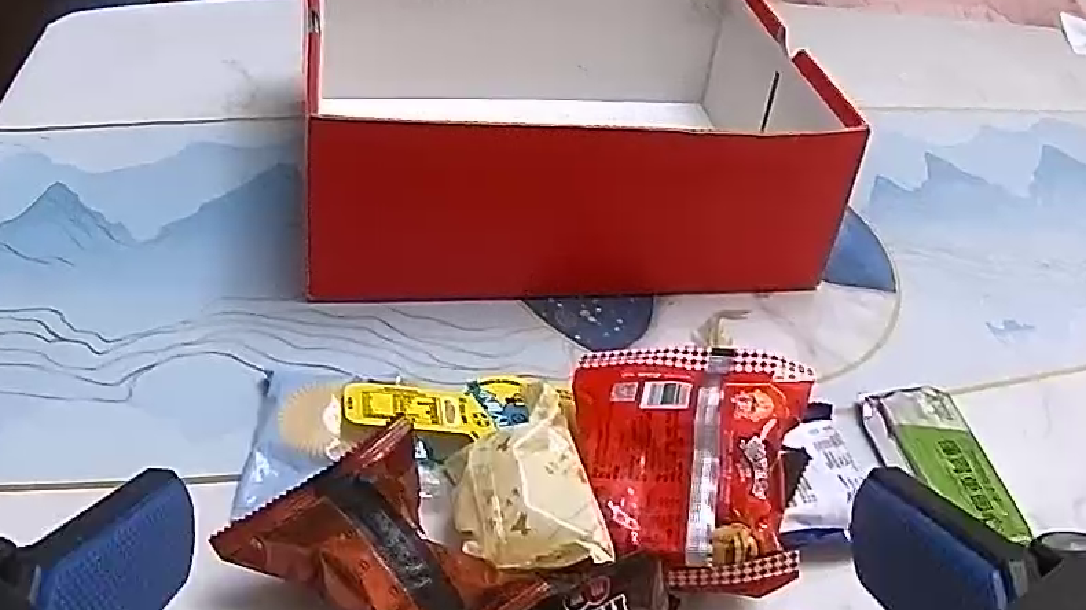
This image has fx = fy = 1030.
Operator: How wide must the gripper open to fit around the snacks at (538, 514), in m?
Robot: Around 0.054 meters across.
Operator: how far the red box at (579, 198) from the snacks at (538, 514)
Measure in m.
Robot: It comes to 0.177 meters.
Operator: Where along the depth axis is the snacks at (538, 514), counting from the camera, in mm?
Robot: Roughly 364 millimeters from the viewpoint.
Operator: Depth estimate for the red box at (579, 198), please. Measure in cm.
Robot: Somewhere near 49.3 centimeters.
